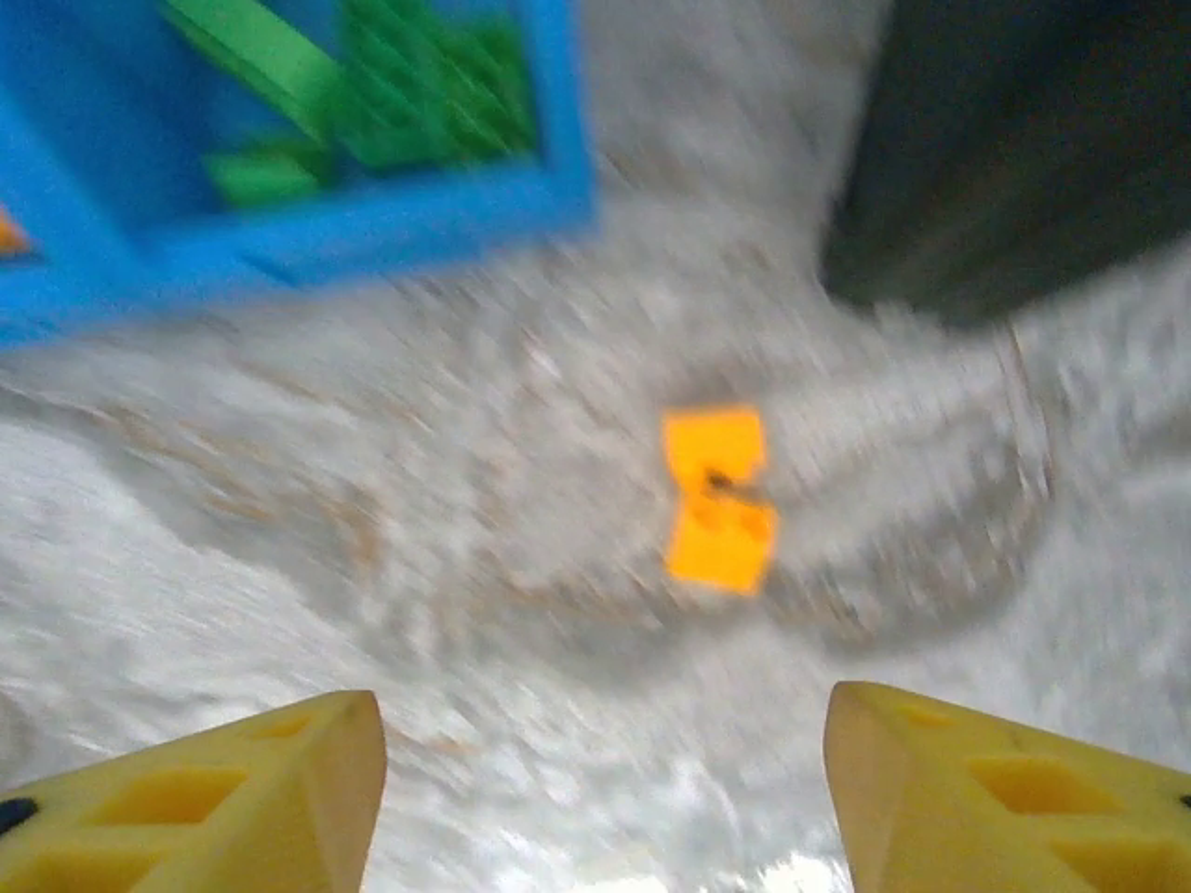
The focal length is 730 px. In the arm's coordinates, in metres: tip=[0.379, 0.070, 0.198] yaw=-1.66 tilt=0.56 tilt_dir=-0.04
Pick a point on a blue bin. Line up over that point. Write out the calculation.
Blue bin: pixel (114, 110)
Where the gripper would land: (618, 600)
Error right in the image ~ -0.147 m
Error up in the image ~ 0.154 m
Image right, in the arm's axes = (cos(yaw), sin(yaw)) = (cos(-1.66), sin(-1.66)) = (-0.089, -0.996)
Image up, in the arm's axes = (-sin(yaw), cos(yaw)) = (0.996, -0.089)
Move = error right * image right + error up * image up = -0.147 * (-0.089, -0.996) + 0.154 * (0.996, -0.089) = (0.166, 0.133) m
Target = tip + move = (0.379, 0.070) + (0.166, 0.133) = (0.545, 0.203) m
Length of the move = sqrt(0.166**2 + 0.133**2) = 0.213 m
Already lined up (within 0.02 m)? 0.213 >= 0.02, so no
